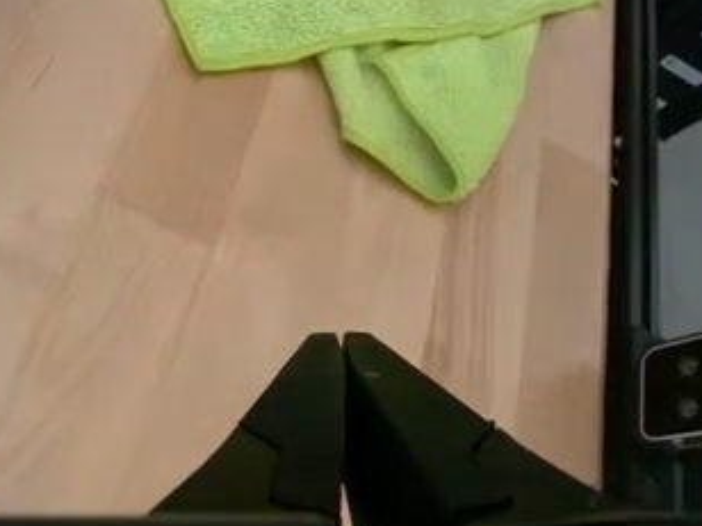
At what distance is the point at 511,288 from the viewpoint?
1.095ft

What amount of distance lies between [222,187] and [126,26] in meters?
0.078

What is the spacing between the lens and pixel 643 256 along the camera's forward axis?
37.9 cm

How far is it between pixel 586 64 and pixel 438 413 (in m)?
0.390

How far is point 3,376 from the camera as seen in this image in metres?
0.217

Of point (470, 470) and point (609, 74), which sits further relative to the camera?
point (609, 74)

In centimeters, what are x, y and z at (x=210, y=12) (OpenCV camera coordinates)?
(-5.9, -10.5, 30.2)

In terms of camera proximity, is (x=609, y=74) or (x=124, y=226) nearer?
(x=124, y=226)

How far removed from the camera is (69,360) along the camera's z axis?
22.8cm

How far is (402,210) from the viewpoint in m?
0.320

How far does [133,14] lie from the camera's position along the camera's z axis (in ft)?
0.952

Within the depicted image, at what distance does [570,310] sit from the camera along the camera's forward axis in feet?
1.139

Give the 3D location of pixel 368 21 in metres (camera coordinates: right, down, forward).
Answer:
(0.007, -0.109, 0.332)

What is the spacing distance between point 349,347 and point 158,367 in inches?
6.09

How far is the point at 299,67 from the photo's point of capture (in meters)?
0.322

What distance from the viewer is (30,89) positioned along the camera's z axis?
0.256m

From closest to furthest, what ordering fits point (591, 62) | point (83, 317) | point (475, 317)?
point (83, 317), point (475, 317), point (591, 62)

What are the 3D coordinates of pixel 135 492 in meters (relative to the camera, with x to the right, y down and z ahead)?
(-0.067, 0.071, 0.224)

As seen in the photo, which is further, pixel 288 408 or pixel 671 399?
pixel 671 399

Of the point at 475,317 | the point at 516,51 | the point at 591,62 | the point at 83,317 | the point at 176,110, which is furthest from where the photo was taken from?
the point at 591,62

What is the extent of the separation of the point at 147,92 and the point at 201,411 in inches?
4.93

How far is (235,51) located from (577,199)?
0.611 feet

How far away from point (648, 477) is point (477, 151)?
0.154m
